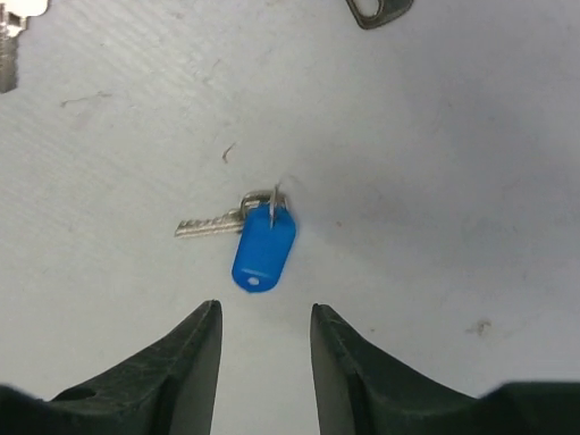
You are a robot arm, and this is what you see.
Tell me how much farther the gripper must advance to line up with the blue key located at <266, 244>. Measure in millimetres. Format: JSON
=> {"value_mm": 47}
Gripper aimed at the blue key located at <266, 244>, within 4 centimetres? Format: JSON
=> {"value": true}
